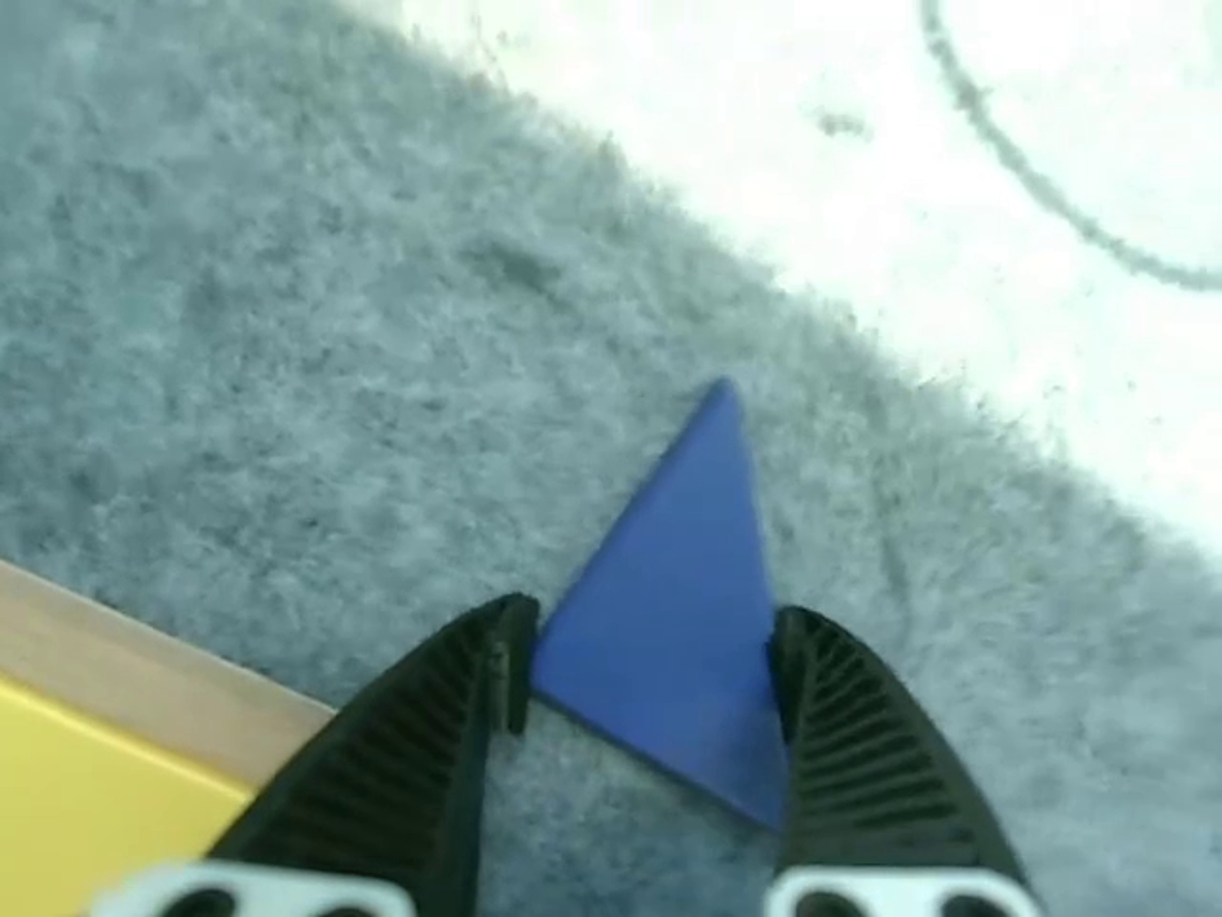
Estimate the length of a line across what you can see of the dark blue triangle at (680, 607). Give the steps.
Physical span ≈ 2.9 cm
Opposite edges: (549, 619), (772, 600)
Span in the image = √((772 − 549)² + (619 − 600)²) = 224 px
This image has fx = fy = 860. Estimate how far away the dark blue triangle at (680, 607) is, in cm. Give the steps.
Distance from the camera = focal length × physical span / span in the image = 860 × 2.9 / 224 = 11.1 cm
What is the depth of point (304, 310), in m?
0.107
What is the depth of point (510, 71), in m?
0.103
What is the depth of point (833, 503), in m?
0.114
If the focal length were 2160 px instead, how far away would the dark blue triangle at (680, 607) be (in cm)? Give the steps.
Distance from the camera = focal length × physical span / span in the image = 2160 × 2.9 / 224 = 28.0 cm
